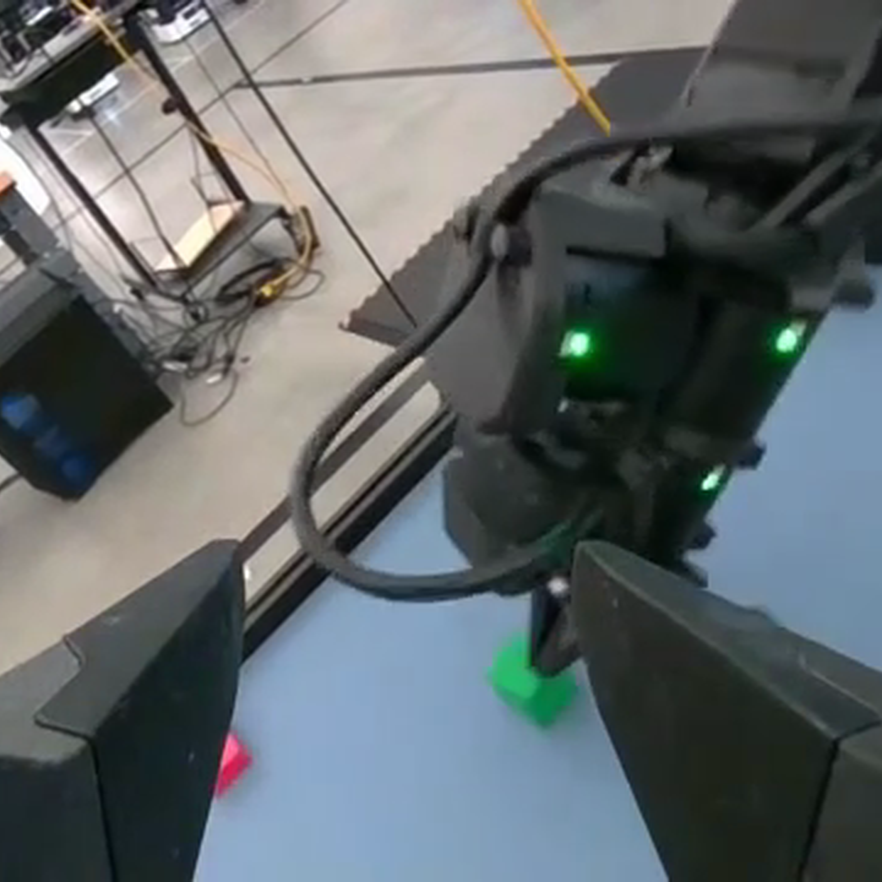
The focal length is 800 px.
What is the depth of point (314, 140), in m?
3.748
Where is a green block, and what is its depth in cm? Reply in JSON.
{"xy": [537, 687], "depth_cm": 39.6}
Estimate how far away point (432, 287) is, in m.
2.366
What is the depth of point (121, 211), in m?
3.339
